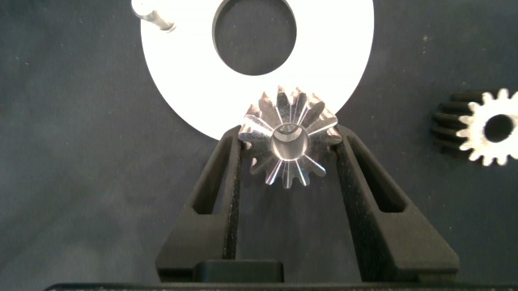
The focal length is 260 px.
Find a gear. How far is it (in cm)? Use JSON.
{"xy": [288, 132], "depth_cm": 10.8}
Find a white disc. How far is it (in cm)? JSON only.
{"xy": [209, 93], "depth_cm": 16.3}
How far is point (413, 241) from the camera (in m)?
0.068
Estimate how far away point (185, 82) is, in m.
0.163
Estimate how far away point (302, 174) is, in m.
0.110
